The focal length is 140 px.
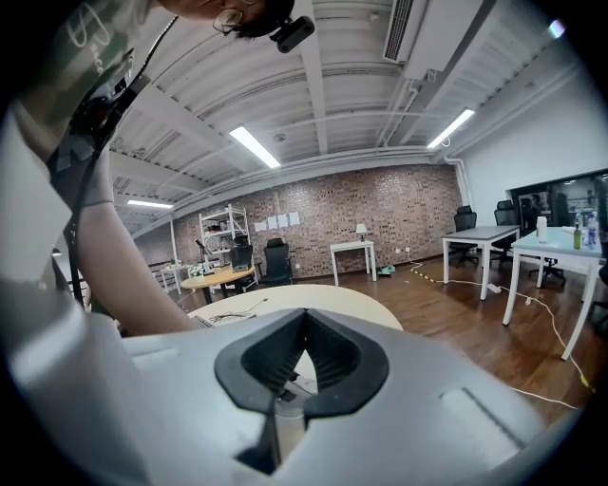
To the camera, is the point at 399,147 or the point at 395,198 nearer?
the point at 399,147

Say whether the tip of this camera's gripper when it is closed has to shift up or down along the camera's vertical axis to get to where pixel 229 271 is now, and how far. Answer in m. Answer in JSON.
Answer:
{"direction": "down", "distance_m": 0.397}

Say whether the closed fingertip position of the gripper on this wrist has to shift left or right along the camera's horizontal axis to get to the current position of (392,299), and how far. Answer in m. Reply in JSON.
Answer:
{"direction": "right", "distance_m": 1.194}

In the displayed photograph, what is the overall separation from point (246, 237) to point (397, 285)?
2.719m

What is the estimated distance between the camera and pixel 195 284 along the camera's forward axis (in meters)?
1.277

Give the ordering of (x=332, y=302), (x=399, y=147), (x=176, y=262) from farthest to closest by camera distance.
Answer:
(x=176, y=262), (x=399, y=147), (x=332, y=302)

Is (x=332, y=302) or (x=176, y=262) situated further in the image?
(x=176, y=262)

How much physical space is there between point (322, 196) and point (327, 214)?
0.422m

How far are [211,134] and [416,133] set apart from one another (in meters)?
3.870

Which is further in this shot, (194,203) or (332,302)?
(194,203)

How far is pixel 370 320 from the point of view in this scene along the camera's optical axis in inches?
17.51

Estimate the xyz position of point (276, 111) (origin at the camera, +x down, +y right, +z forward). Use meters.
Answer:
(-1.880, -0.461, 1.664)

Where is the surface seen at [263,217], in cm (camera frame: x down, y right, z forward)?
(-50.2, -107.8, 334.1)

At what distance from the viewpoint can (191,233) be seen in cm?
360.8

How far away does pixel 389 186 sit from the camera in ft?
9.381

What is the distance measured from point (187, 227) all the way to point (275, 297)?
4573 millimetres

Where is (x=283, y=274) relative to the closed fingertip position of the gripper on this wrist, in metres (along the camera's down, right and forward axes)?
(0.594, -0.429, 2.356)

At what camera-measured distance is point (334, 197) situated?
3.066 m

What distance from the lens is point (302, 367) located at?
29.1 centimetres

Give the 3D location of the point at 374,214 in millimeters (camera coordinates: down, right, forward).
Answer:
(-519, 1469, 2949)

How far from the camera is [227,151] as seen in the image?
2.076 m

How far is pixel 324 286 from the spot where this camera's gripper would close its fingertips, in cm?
81.4

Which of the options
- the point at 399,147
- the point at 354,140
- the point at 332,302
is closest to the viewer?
the point at 332,302

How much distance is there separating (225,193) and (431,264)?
17.174ft

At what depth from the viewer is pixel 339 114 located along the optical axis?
185.5 cm

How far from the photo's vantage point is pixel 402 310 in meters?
1.436

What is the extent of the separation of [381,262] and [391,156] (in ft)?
7.871
